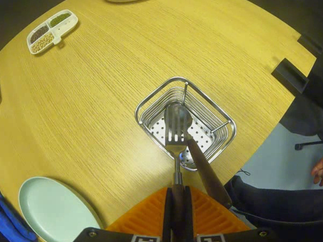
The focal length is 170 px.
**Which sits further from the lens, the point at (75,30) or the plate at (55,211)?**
point at (75,30)

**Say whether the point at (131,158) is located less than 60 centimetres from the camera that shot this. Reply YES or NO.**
YES

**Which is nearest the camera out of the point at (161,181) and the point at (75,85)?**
point at (161,181)

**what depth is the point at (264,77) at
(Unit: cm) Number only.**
28.4

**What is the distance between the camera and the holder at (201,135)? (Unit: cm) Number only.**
26.1

